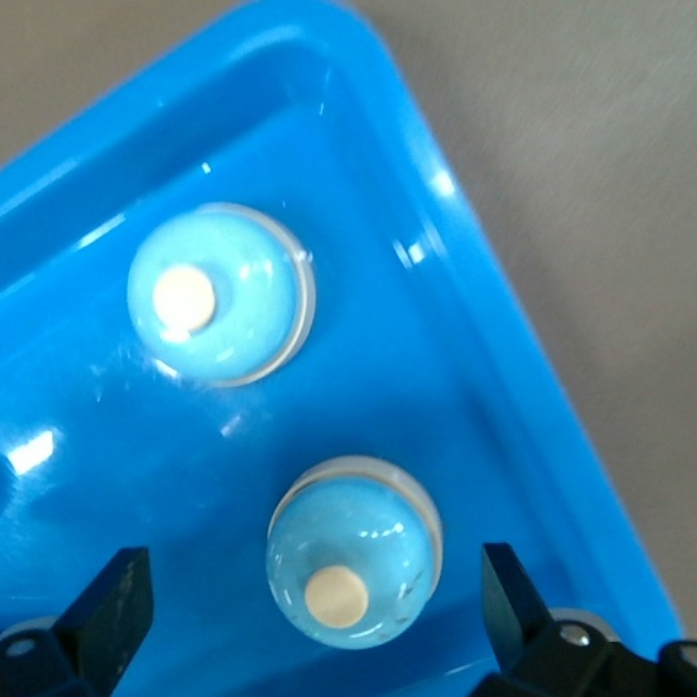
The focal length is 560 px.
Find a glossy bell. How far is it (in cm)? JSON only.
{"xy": [355, 548], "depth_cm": 17.3}
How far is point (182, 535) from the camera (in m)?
0.23
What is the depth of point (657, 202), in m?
0.19
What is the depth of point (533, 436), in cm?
17.0
